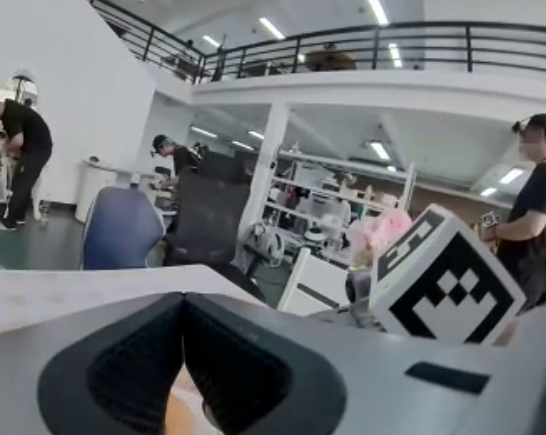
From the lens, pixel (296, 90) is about 3.70 meters away.
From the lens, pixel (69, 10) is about 1.55 meters away.
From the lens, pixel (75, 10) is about 1.61 meters away.
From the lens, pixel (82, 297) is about 0.37 meters away.
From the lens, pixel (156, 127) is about 5.20 meters away.
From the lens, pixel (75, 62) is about 1.85 meters away.
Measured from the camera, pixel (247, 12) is 5.34 meters away.
